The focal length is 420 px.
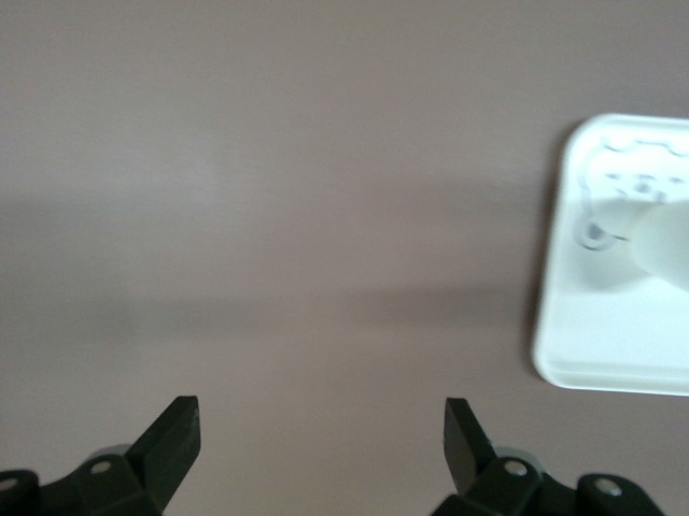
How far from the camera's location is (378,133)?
1.066 feet

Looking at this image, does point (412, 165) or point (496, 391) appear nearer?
point (412, 165)

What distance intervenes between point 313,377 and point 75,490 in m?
0.267

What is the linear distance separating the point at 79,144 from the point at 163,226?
0.090 meters

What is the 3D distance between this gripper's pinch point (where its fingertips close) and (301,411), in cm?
21.5

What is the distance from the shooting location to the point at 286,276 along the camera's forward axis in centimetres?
34.5

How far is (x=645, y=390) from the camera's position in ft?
1.156

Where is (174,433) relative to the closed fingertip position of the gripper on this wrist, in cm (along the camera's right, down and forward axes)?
(-4.5, -0.8, -3.3)

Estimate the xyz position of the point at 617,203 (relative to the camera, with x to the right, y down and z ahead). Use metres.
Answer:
(0.215, -0.047, 0.330)

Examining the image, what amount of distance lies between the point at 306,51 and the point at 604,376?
1.190 feet

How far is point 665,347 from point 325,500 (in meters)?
0.327

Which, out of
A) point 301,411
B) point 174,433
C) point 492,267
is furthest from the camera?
point 301,411

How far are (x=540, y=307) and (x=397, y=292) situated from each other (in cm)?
12.1

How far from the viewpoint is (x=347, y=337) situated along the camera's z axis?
0.354 meters

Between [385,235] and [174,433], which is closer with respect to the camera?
[174,433]

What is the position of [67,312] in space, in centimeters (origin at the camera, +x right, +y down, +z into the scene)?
(-23.9, 4.2, 35.2)

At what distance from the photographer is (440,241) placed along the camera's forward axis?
33.9 cm

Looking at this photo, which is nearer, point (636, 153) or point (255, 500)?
point (636, 153)

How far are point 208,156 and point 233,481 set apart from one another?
0.947ft

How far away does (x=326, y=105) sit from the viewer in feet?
1.055

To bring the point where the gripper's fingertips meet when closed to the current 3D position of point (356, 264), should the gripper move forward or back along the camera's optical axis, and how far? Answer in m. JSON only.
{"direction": "forward", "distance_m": 0.179}

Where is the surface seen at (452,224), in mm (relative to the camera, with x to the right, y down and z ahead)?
(85, -31, 337)

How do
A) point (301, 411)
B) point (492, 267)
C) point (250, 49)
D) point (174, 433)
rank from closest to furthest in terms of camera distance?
1. point (174, 433)
2. point (250, 49)
3. point (492, 267)
4. point (301, 411)

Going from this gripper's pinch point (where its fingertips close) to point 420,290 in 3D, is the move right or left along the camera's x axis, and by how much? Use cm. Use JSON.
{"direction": "right", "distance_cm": 7.0}

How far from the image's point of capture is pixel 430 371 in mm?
359

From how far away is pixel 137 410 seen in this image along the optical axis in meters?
0.367

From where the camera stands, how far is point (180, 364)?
35.9cm
